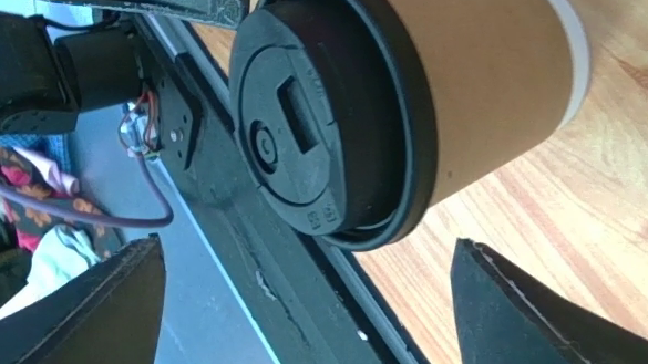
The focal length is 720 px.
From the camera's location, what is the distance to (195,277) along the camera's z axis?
64.3cm

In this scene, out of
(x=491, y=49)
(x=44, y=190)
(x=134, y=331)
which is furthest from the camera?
(x=44, y=190)

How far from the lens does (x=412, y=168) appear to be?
0.19m

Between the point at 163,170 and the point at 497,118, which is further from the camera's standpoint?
the point at 163,170

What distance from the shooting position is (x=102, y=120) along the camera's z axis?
0.75m

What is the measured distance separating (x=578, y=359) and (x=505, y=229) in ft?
0.73

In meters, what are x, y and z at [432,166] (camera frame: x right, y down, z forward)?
(0.030, -0.004, 0.199)

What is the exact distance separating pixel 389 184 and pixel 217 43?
307 millimetres

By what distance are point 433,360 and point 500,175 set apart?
12.5 centimetres

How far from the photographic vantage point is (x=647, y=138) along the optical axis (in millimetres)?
235

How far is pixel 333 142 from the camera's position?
190 millimetres

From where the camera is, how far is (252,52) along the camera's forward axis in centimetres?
21.8

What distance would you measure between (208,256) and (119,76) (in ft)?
0.54

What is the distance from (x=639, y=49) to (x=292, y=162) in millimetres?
116

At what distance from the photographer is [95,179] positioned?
0.83m

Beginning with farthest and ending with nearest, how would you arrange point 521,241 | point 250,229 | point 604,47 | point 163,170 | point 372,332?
1. point 163,170
2. point 250,229
3. point 372,332
4. point 521,241
5. point 604,47

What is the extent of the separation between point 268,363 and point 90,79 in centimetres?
26.0

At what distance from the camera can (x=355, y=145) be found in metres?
0.19

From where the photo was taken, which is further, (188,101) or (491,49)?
(188,101)

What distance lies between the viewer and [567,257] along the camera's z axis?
278mm

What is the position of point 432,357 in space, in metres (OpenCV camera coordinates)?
(0.056, 0.092, 0.374)

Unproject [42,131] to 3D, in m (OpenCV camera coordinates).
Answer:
(-0.214, -0.039, 0.536)
